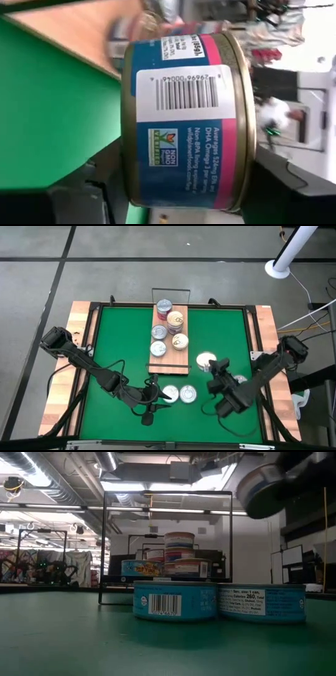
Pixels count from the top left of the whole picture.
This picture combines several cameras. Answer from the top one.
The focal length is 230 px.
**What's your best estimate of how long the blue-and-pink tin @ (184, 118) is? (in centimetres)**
6.7cm

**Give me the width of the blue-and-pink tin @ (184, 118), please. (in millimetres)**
45mm

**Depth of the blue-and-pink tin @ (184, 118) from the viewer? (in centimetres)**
7.4cm

